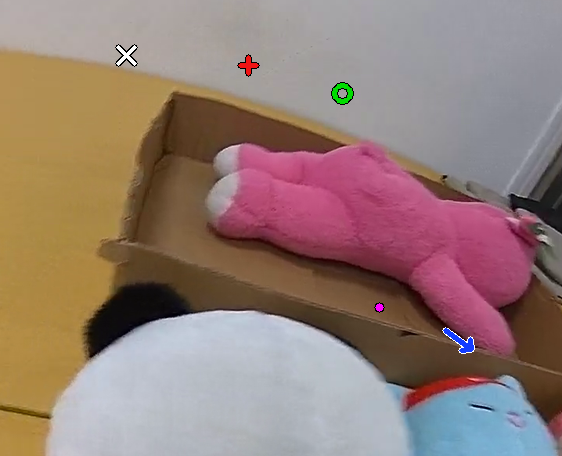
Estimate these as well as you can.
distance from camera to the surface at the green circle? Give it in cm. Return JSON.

{"answer_cm": 99.3}

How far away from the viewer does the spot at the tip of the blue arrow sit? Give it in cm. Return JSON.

{"answer_cm": 31.7}

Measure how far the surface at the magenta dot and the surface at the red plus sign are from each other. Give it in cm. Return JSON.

{"answer_cm": 64.9}

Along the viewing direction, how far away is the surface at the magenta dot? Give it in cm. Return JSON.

{"answer_cm": 45.8}

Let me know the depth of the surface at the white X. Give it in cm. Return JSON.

{"answer_cm": 88.5}

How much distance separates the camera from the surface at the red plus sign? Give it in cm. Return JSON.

{"answer_cm": 93.7}

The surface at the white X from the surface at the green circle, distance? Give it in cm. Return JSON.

{"answer_cm": 44.0}

